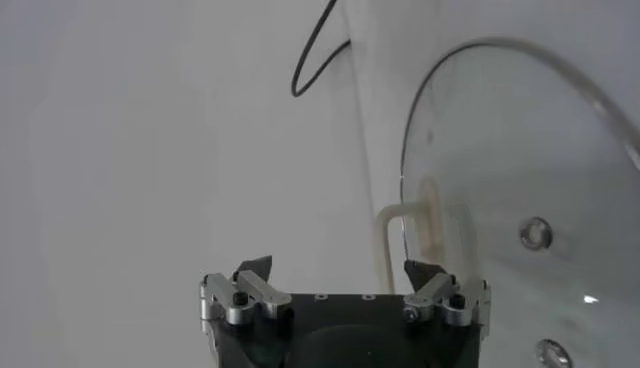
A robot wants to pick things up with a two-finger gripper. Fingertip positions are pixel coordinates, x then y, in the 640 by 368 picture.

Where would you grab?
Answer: [[526, 214], [577, 256]]

